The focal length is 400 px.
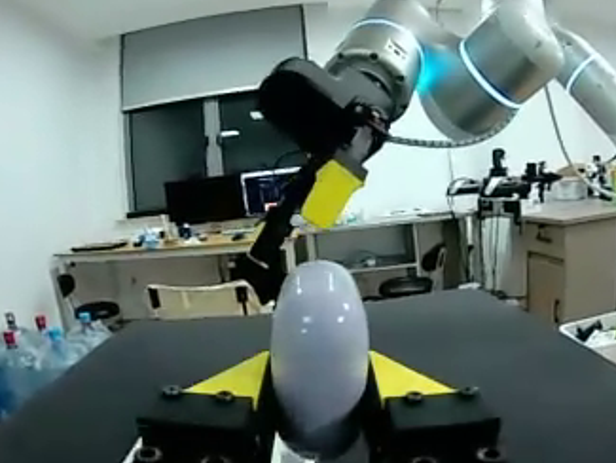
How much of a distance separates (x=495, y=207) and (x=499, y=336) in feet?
6.068

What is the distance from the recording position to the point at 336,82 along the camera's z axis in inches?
12.52

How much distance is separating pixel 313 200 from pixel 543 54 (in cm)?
29.3

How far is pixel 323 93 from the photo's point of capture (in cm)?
30.5

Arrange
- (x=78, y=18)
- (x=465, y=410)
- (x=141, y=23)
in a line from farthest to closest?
(x=141, y=23) → (x=78, y=18) → (x=465, y=410)

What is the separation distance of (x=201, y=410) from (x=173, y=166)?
3.284m

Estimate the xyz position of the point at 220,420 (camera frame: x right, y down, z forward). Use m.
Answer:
(-0.018, 0.039, 0.075)

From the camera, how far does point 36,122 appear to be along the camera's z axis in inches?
87.63

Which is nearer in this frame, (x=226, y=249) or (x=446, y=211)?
(x=226, y=249)

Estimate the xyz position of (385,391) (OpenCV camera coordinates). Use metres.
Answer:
(0.018, 0.039, 0.090)

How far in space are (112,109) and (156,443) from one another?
350.7 centimetres

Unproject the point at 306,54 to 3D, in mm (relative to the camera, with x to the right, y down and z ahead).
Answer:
(-20, -1389, 2923)

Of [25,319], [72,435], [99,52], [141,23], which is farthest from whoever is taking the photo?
[99,52]

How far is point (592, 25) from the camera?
8.871ft

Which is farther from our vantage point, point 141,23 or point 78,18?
point 141,23

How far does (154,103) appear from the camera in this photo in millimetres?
3008

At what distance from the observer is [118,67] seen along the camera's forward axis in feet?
9.724

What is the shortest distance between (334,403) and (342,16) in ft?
10.907

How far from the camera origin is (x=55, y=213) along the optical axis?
8.047 ft

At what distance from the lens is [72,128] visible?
2.689 metres

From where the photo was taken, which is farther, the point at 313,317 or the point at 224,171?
the point at 224,171

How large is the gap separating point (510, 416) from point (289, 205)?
278 mm

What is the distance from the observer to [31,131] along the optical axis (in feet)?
7.119
